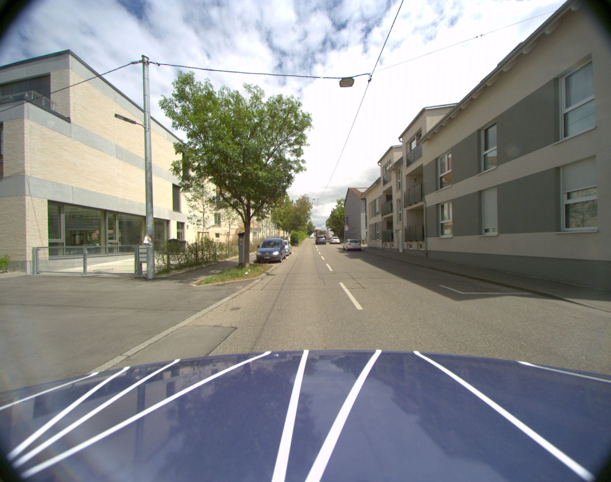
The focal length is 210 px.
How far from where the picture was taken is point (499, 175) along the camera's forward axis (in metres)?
9.04

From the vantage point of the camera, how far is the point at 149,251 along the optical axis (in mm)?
8405

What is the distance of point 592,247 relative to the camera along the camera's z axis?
239 inches

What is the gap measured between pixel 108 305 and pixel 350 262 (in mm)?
12655

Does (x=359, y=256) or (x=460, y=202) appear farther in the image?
(x=359, y=256)

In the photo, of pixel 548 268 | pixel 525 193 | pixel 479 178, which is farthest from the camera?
pixel 479 178

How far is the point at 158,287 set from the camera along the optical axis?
7.71m

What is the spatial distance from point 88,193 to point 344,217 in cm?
6136

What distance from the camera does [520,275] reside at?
8203 mm

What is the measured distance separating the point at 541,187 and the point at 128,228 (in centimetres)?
2765

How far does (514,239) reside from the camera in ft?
27.6

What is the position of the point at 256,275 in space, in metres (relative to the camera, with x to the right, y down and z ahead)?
(-2.26, 1.47, 9.75)

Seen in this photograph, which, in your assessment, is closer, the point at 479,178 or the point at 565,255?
the point at 565,255

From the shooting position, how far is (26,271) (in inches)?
382

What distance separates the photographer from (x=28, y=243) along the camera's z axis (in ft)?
32.2

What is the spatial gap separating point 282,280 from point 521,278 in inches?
358

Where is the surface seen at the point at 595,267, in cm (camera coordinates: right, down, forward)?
(814, 69, 605)

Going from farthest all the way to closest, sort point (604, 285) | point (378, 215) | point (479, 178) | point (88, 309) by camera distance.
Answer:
point (378, 215), point (479, 178), point (604, 285), point (88, 309)

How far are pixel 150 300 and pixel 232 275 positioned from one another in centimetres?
305

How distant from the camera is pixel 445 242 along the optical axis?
12.7 m

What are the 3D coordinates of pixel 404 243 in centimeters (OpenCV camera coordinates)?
(836, 1, 1842)

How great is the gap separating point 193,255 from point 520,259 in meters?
14.4
